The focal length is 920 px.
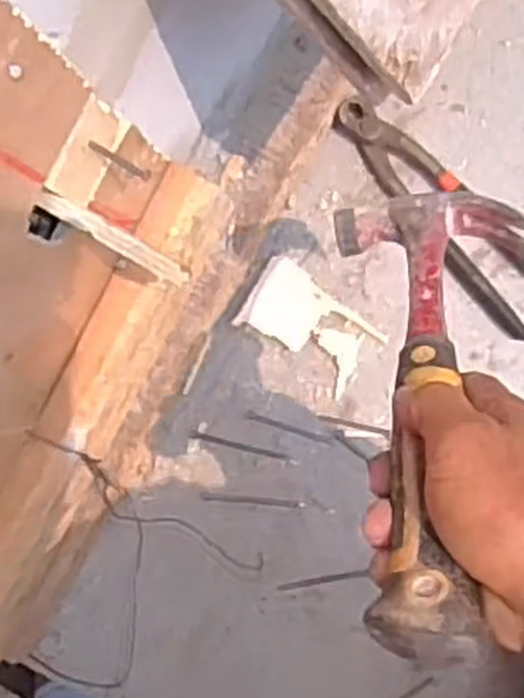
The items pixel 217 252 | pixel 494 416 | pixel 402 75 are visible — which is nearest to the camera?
pixel 494 416

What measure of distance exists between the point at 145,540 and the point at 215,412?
0.114 meters

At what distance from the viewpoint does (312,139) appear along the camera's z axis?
0.714 meters

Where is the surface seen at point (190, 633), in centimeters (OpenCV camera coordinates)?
(-5.6, 22.5, 71.4)

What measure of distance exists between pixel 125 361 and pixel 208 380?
108mm

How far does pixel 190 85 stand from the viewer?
0.651 meters

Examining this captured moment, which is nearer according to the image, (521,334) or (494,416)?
(494,416)

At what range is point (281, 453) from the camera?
0.723m

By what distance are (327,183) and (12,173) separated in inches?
12.47

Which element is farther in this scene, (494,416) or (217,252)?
(217,252)

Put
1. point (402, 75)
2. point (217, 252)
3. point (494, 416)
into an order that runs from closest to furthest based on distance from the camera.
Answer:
point (494, 416) < point (402, 75) < point (217, 252)

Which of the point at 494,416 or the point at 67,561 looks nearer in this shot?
the point at 494,416

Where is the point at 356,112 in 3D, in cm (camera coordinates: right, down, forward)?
(7.5, -18.1, 72.8)

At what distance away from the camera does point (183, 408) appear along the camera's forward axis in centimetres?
73.8

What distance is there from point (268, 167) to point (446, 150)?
0.144 m

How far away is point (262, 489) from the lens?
72.2 cm

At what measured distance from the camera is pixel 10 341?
55.6cm

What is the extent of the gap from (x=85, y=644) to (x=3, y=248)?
1.209ft

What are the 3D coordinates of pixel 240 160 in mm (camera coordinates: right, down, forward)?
(-15, -139, 710)

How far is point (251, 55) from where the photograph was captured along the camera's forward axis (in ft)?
2.313

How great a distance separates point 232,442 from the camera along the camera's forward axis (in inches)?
28.84

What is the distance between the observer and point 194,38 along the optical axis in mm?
622

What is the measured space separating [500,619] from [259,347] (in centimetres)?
43.4
